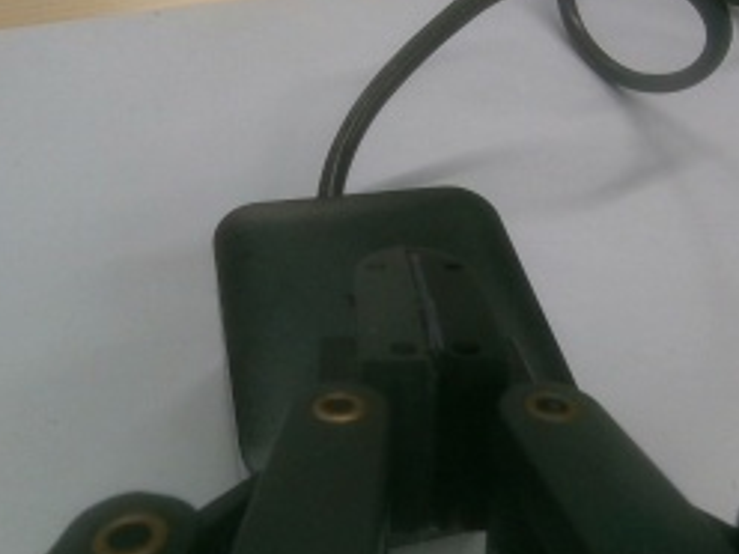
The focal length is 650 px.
Depth of point (16, 346) from the viewer? Report lengths in cm. A rough figure will do. Answer in JSON.
Answer:
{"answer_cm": 17}
camera to point (159, 37) distance pls
Report lengths in cm. A rough figure will do. Answer in JSON.
Answer:
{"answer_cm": 24}
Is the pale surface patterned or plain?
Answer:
It looks plain, with only soft shadows on it.
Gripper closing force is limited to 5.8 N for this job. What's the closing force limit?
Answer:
5.8 N
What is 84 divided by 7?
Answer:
84 divided by 7 is 12.
depth of the point seen at (311, 248)
Report lengths in cm. A rough figure will do. Answer in JSON.
Answer:
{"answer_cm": 12}
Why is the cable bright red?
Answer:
The cable isn't bright red; it is dark grey or black.
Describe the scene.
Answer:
A dark gripper with its jaws together is held over a dark, flat object with rounded corners. A dark cable runs from the far edge of that object, and a loop of cable lies at the upper right. They are on a pale surface, with a light tan area at the upper left.
